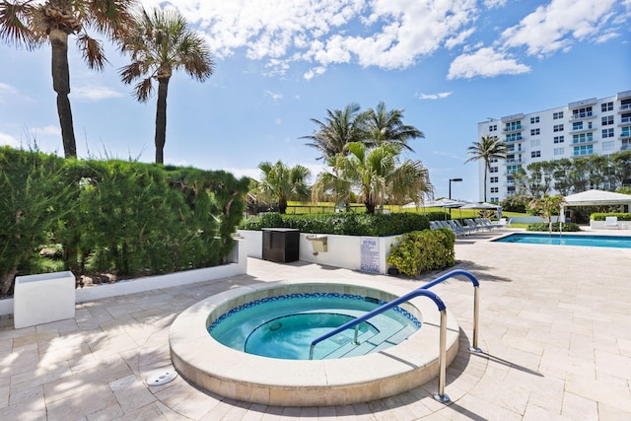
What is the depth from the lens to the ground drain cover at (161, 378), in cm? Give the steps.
Opposite edges: (146, 381), (176, 375)
Actual size across the view ≈ 34.2 cm
Apparent size = √((176 - 146)² + (381 - 375)²) = 31 px
Focal length ≈ 270 px
Distance from the camera = focal length · actual size / apparent size = 270 · 34.2 / 31 = 297.9 cm
